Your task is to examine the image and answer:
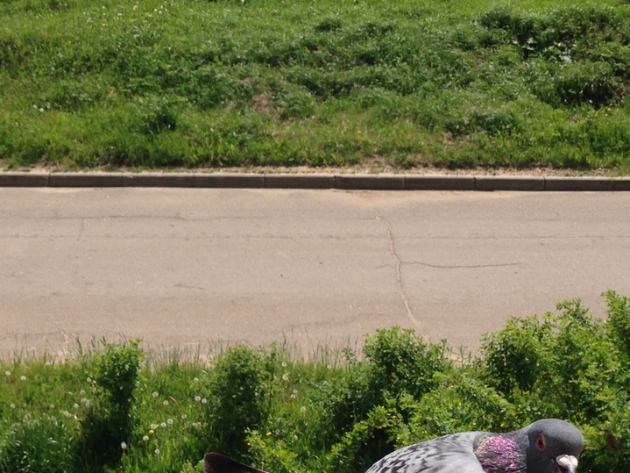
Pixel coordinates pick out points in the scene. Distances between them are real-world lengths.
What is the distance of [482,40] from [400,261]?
6.01 meters

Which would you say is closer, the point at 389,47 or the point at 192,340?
the point at 192,340

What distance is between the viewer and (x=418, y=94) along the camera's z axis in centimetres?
1457

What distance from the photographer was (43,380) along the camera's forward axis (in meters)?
8.22

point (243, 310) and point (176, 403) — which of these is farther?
point (243, 310)

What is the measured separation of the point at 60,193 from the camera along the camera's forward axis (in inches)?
490

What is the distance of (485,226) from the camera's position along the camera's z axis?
11.8 m

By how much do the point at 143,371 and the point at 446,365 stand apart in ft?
7.78

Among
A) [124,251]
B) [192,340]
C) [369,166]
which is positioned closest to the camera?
[192,340]

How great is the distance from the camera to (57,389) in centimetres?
803

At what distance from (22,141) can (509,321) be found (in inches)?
315

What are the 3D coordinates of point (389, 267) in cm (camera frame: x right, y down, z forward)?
(75, 30, 1083)

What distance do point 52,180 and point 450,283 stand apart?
5042 mm

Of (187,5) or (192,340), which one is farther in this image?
(187,5)

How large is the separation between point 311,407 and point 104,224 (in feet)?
16.0

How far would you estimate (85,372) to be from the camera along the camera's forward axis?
323 inches

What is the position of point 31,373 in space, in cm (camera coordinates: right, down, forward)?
(-219, 105, 832)

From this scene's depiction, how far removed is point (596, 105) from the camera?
1465cm

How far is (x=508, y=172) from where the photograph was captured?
13.1 m

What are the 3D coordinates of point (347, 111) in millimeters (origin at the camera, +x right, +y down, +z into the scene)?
(431, -1661, 14285)

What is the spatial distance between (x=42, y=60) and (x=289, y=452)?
1014 cm

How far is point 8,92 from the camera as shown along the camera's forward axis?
14.4 metres

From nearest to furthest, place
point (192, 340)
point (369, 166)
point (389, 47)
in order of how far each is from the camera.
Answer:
point (192, 340)
point (369, 166)
point (389, 47)
